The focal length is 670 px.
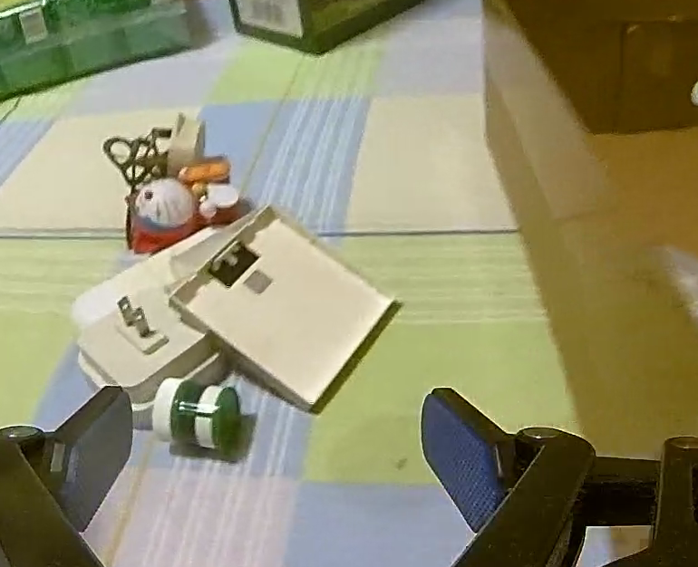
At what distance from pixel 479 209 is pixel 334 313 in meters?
0.131

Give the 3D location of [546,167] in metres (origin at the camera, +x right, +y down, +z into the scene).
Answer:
(0.094, -0.053, 0.308)

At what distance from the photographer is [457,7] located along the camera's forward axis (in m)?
0.674

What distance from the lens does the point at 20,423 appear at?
1.066ft

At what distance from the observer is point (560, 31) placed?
0.415 metres

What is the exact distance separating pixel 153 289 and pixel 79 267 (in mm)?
86

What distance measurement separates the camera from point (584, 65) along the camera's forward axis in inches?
17.02

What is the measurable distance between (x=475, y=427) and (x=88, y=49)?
631mm

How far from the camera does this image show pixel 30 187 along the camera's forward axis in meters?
0.497

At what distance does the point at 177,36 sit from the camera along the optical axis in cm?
64.0

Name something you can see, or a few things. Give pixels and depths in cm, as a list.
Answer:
- white plug adapter (141, 335): 32.6 cm
- open cardboard box (596, 190): 23.5 cm
- white socket panel (285, 309): 34.8 cm
- green-and-white spool (202, 409): 29.1 cm

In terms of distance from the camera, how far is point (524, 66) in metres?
0.315

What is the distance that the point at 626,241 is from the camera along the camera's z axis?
0.209 meters

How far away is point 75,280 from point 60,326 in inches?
1.66

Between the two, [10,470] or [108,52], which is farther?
[108,52]

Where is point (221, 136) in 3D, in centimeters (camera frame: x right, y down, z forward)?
(-10.0, -11.6, 52.1)

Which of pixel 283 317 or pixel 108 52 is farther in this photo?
pixel 108 52

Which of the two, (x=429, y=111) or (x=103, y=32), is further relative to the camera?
(x=103, y=32)
